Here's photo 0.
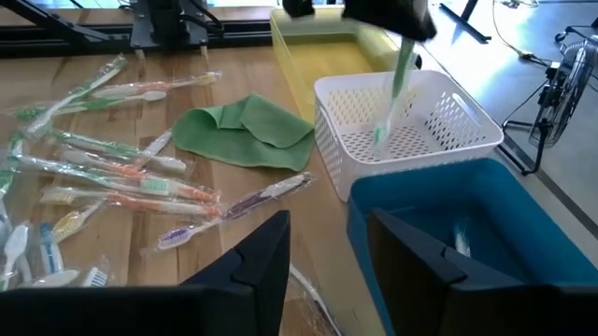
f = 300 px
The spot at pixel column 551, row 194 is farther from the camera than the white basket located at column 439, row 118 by 1124 mm.
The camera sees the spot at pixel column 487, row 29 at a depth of 2744 mm.
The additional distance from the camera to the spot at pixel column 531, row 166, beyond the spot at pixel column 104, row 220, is 1324 mm.
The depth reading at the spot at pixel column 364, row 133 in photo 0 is 440 mm.
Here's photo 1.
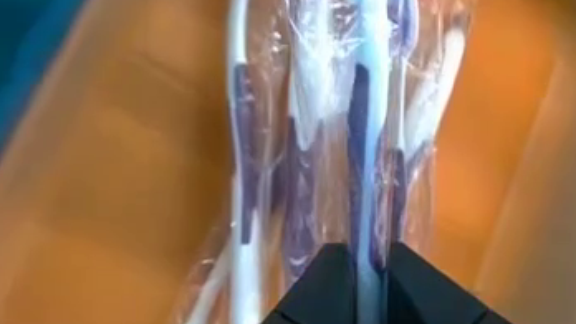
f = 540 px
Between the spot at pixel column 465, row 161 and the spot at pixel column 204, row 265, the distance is 113 mm.
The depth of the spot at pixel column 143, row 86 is 180 mm.
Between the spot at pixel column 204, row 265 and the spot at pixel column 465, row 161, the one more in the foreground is the spot at pixel column 204, row 265.
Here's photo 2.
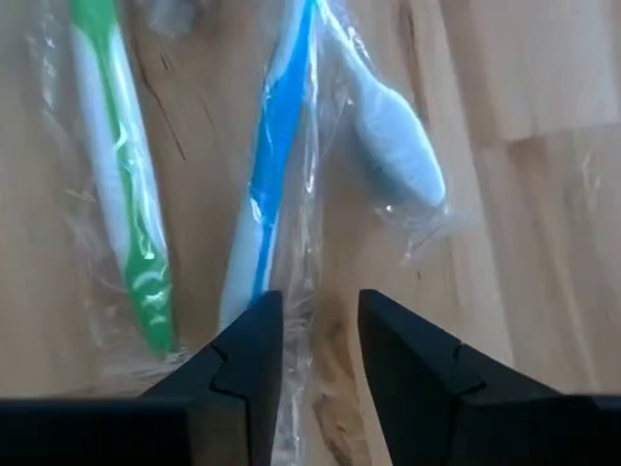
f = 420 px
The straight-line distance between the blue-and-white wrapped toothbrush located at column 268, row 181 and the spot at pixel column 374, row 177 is 29 mm.
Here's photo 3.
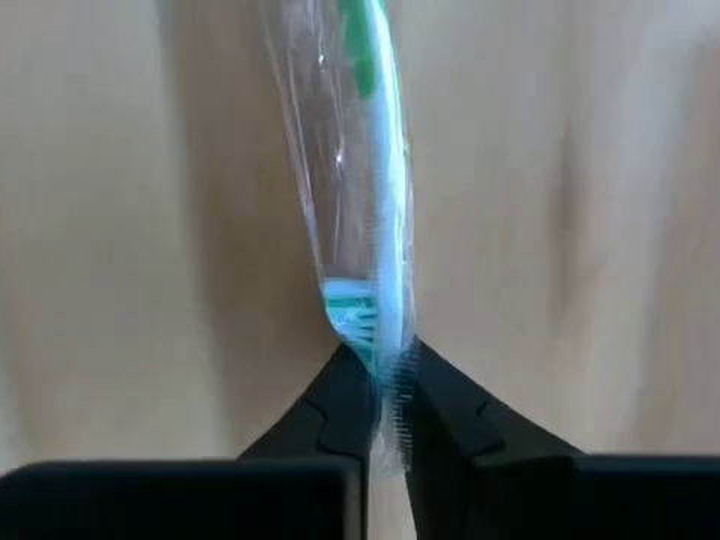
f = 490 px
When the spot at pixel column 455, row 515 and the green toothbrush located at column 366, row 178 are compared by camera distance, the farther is the green toothbrush located at column 366, row 178.
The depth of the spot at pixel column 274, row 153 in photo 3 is 96 mm.
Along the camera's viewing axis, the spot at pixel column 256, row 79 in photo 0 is 503 mm out.
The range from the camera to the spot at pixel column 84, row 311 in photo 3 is 106 mm.
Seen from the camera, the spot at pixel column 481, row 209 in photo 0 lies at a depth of 360 mm.
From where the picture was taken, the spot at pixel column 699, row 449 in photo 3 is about 114 mm away.
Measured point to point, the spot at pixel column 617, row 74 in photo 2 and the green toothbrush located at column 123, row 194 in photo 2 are 136 mm apart.
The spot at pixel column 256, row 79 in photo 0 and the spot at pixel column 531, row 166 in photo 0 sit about 1738 mm from each other.
